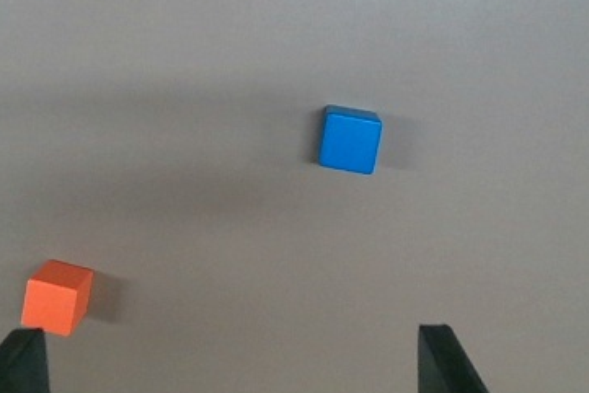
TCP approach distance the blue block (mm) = 399
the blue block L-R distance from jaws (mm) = 84 right
